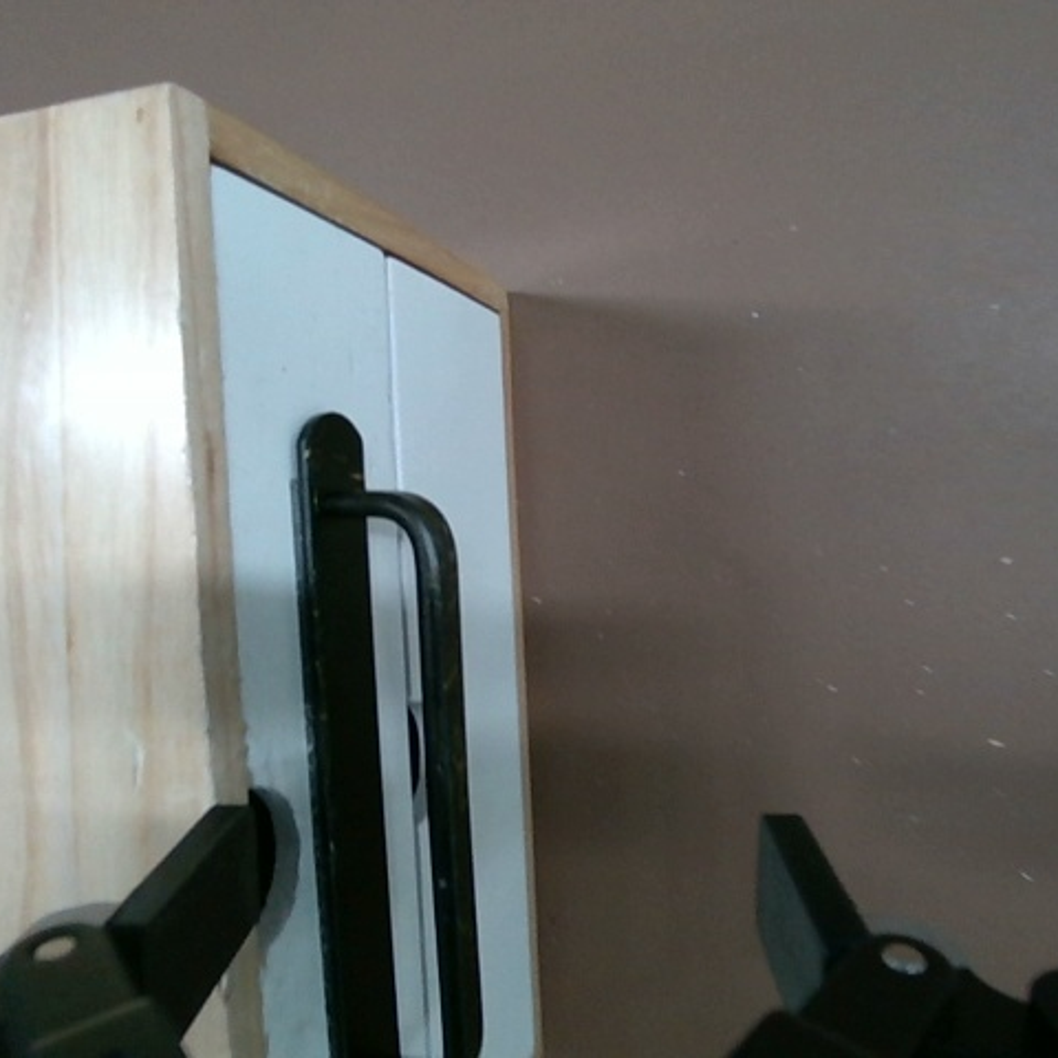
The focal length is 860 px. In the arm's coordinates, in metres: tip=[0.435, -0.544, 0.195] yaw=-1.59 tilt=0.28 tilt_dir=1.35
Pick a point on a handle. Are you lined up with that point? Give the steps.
Handle: at (338, 622)
Where the gripper would land: (673, 668)
Gap right in the image ≈ -0.057 m
Gap up in the image ≈ 0.041 m
Image right, in the arm's axes = (cos(yaw), sin(yaw)) = (cos(-1.59), sin(-1.59)) = (-0.019, -1.000)
Image up, in the arm's axes = (-sin(yaw), cos(yaw)) = (1.000, -0.019)
Move = gap right · image right + gap up · image up = -0.057 · (-0.019, -1.000) + 0.041 · (1.000, -0.019) = (0.042, 0.056) m
Target = tip + move = (0.435, -0.544) + (0.042, 0.056) = (0.477, -0.488) m
Distance to move = √(0.042² + 0.056²) = 0.070 m
Lined up (within 0.02 m)? 0.070 ≥ 0.02, so no
